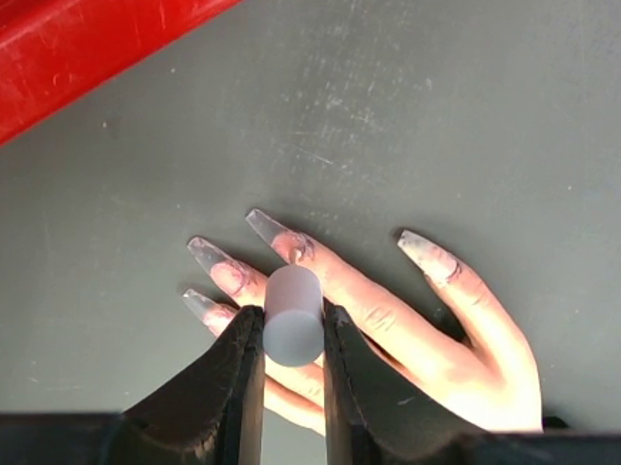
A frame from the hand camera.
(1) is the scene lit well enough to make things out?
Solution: Yes, bright enough
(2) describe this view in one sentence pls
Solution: A dark two-fingered gripper holds a small grey cylinder above a hand with long clear nails on a scuffed grey surface, with part of a shiny red object in the top left corner.
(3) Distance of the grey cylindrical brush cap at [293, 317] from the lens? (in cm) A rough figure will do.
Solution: 13 centimeters
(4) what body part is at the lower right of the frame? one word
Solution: Hand
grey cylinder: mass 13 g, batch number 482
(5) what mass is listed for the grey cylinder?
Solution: 13 g
